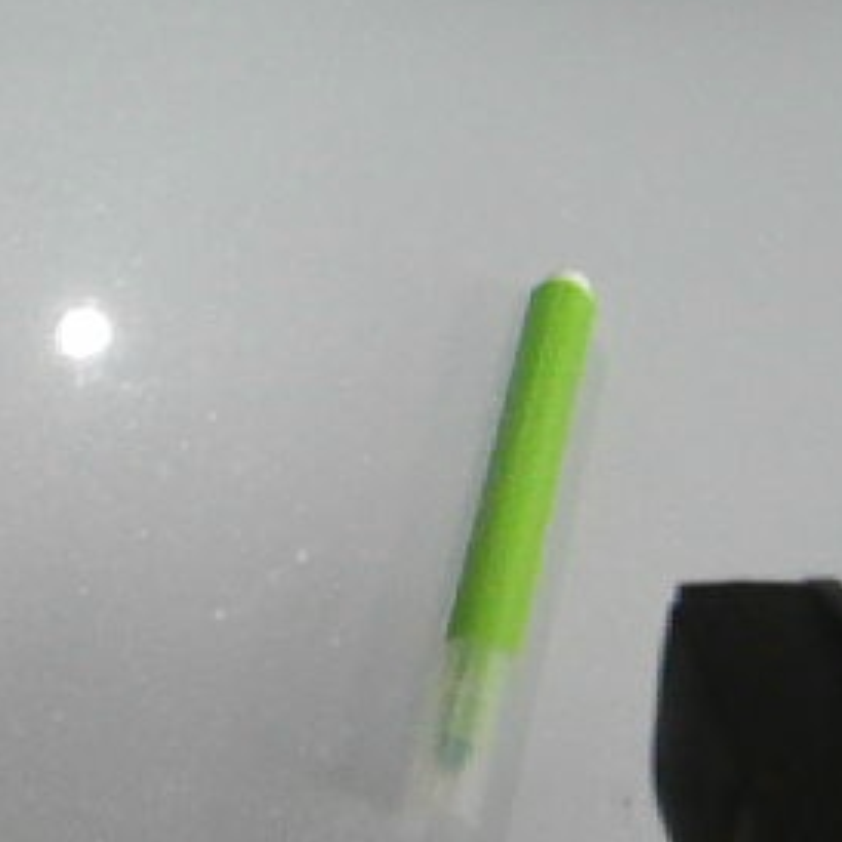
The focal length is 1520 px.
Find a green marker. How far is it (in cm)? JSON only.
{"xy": [513, 519], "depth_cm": 33.2}
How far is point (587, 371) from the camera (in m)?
0.364
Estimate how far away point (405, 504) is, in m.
0.348
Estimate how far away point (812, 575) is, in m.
0.335
